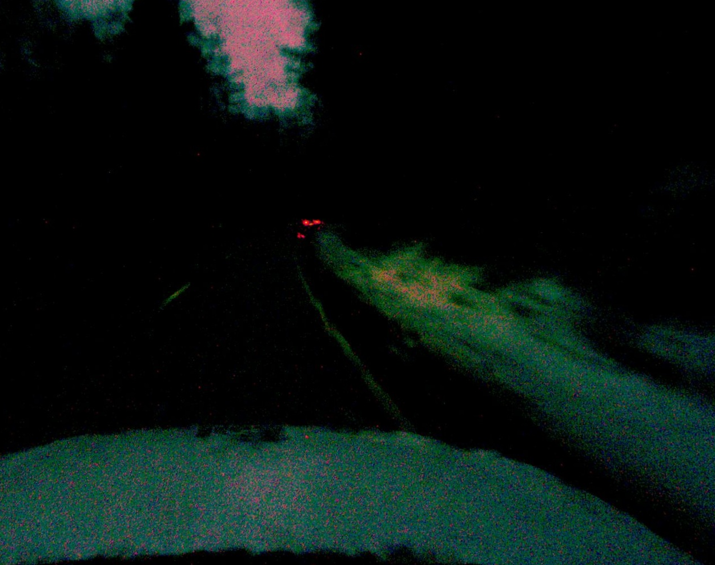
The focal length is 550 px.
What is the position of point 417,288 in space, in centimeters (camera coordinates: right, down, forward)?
(109, 9, 1157)

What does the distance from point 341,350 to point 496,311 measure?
2721mm

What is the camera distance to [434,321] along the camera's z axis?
8199mm

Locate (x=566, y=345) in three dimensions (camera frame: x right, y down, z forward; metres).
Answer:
(2.15, 0.62, 6.72)

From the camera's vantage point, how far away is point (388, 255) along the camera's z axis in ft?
55.6

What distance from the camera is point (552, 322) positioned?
7569 mm

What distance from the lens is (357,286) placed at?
11.5 m

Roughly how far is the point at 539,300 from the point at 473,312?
127 cm

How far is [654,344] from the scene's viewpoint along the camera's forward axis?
226 inches

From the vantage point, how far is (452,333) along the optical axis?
24.3 ft

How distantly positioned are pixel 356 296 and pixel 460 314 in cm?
210

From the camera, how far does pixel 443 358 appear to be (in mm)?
6090

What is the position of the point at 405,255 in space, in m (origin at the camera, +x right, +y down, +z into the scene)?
(1.21, -0.76, 15.75)

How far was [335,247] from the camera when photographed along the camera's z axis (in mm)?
27155

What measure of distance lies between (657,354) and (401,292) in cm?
608

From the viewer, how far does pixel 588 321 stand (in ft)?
22.6

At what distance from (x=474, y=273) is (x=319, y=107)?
1918cm

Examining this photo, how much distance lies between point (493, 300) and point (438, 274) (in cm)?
287
